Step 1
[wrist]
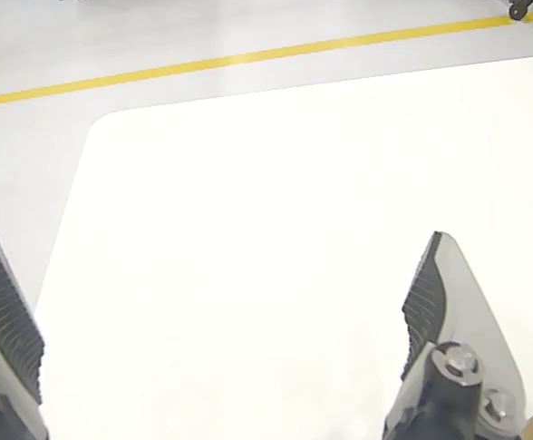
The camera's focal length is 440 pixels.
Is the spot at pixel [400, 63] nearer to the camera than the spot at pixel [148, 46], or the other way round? spot at pixel [400, 63]
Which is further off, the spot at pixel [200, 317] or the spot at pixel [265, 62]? spot at pixel [265, 62]
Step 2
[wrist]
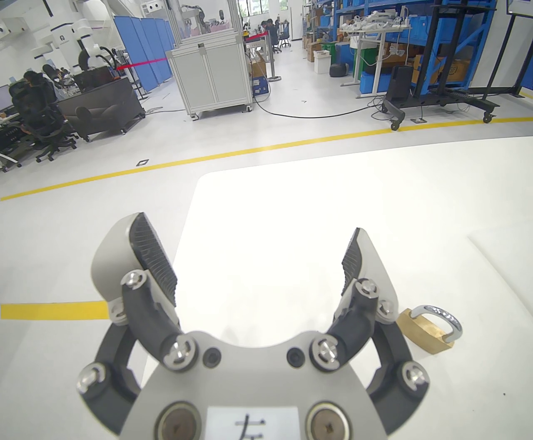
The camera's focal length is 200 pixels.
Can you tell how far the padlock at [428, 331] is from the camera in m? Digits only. 0.17
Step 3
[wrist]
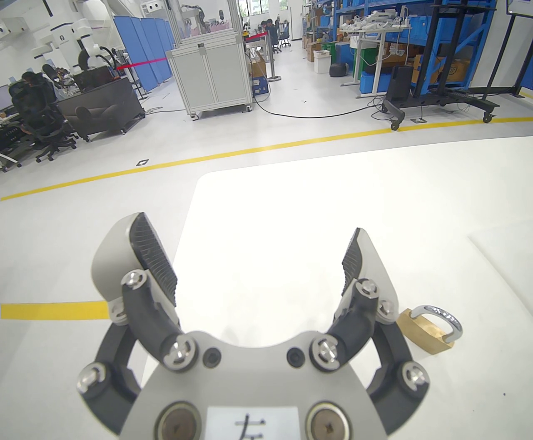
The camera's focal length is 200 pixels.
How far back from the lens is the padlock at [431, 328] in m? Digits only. 0.17
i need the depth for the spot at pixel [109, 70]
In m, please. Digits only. 2.86
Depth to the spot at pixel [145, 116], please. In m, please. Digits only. 3.58
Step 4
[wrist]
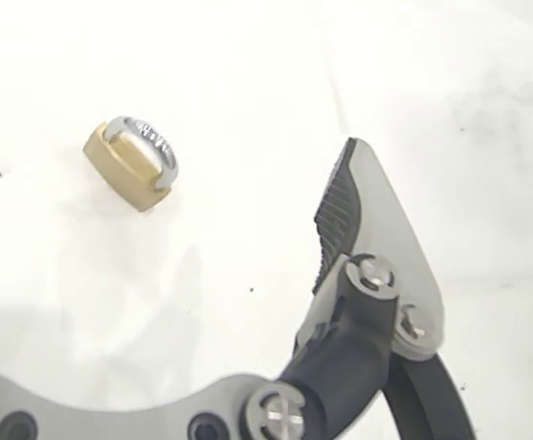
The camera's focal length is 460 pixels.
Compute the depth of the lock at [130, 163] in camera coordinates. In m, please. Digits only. 0.20
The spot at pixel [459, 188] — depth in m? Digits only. 0.34
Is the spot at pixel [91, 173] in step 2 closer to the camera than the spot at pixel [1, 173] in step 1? No.
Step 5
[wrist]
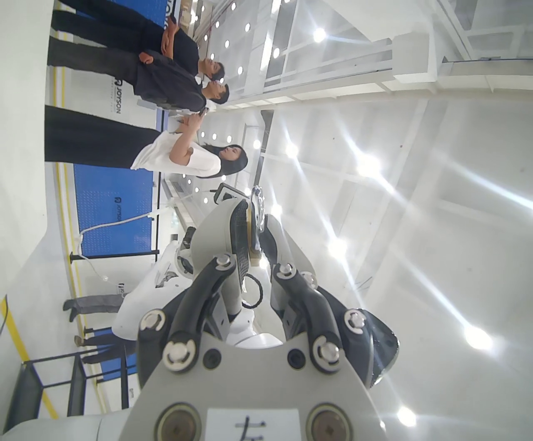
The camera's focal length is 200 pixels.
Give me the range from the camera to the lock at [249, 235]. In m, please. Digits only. 0.13
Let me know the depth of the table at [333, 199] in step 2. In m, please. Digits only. 0.35
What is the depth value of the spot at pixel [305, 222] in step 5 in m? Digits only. 4.17
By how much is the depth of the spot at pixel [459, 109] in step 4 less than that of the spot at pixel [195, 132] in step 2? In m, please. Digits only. 2.26
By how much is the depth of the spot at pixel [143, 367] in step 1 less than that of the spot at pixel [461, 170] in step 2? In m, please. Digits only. 0.09
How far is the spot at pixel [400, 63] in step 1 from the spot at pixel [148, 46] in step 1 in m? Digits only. 1.25
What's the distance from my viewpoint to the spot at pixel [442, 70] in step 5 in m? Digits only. 2.08
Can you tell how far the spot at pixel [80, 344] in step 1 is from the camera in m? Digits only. 0.27
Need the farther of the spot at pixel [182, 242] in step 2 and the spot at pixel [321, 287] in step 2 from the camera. spot at pixel [182, 242] in step 2
